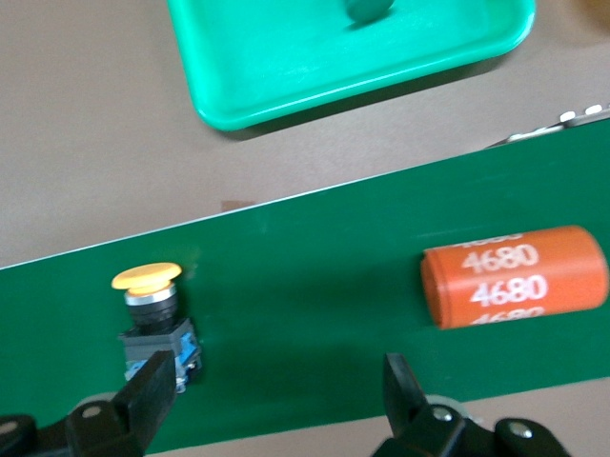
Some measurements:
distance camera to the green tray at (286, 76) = 29.6 cm
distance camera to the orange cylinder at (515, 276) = 18.5 cm
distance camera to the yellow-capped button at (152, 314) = 22.5 cm
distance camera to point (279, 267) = 23.6 cm
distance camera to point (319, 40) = 29.2 cm
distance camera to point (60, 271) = 25.2 cm
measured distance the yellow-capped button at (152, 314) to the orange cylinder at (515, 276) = 20.5 cm
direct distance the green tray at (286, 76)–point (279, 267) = 16.0 cm
